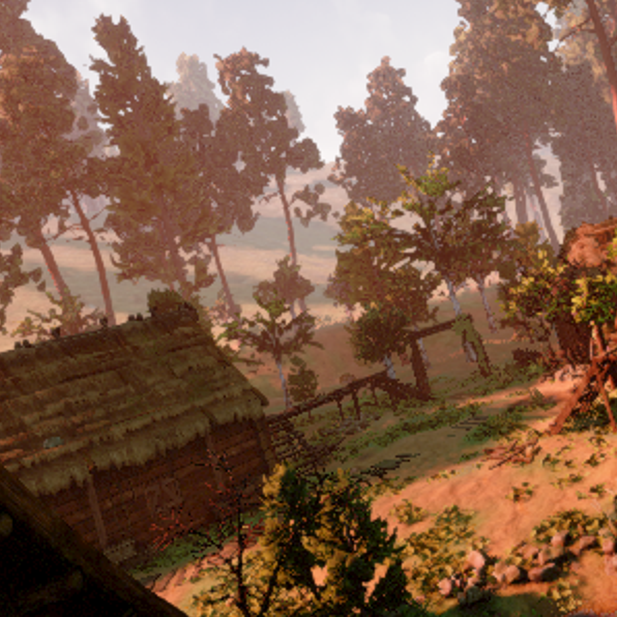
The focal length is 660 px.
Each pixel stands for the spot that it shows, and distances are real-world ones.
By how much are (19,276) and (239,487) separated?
126ft

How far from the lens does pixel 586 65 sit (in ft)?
234

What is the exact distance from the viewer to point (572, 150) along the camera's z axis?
72.4m

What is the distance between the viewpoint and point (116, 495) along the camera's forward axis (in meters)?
24.0

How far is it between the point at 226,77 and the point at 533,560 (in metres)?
64.9

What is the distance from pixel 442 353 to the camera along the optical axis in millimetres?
54107

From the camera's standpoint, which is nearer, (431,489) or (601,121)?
(431,489)

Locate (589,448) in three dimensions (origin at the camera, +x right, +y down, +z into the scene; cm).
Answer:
(782, 388, 1762)

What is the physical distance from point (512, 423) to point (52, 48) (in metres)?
64.5

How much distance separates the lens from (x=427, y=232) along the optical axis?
146ft

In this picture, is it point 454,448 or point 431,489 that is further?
point 454,448

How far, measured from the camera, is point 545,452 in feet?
61.2

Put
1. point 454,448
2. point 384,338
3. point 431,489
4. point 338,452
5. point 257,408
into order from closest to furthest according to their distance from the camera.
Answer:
point 431,489, point 454,448, point 257,408, point 338,452, point 384,338

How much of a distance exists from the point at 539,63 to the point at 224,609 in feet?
228

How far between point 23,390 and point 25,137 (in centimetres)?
4409

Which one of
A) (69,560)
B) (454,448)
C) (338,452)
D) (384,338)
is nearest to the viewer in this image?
(69,560)

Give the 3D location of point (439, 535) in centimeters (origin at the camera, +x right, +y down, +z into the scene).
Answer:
(339, 557, 1673)

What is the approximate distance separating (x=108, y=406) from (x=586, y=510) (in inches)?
649

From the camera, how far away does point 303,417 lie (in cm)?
4044

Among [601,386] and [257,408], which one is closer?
[601,386]

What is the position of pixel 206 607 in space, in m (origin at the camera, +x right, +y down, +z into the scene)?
(-2.22, 7.20, 17.94)

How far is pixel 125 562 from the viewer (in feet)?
75.9

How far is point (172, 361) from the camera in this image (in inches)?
1087
